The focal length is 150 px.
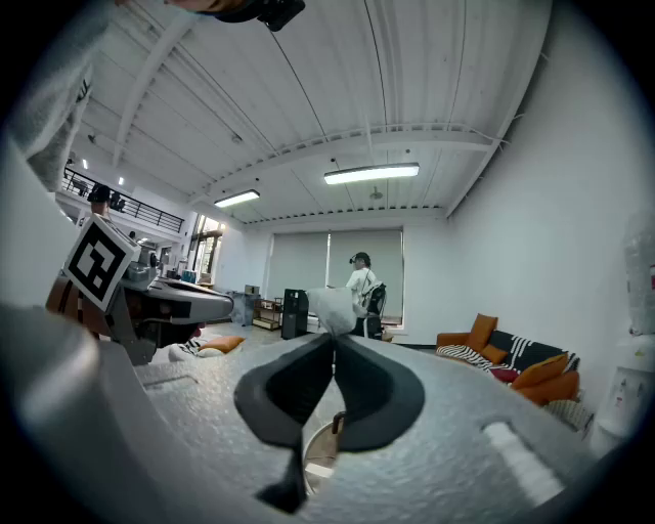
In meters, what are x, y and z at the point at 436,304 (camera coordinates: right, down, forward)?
(2.246, 1.001, 2.819)

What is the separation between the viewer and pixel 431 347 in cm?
264.5

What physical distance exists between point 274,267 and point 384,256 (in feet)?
10.085

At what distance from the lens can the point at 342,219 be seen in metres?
3.783

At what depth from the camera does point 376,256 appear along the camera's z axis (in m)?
3.622

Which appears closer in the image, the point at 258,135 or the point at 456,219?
the point at 258,135

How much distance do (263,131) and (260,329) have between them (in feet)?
13.525

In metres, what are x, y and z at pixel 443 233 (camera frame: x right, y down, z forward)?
(2.578, -0.528, 3.037)

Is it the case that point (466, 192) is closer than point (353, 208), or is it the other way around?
point (466, 192)

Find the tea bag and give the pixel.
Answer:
(329, 309)

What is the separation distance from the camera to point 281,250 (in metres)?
4.496

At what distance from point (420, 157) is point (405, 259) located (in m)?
2.116

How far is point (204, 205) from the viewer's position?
11.382ft

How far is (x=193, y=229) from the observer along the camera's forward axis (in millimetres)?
7243

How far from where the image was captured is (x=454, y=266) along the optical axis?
2.810m

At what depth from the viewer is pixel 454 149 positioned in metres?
1.557

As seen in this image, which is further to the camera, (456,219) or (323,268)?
(323,268)

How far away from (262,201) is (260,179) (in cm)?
85.1
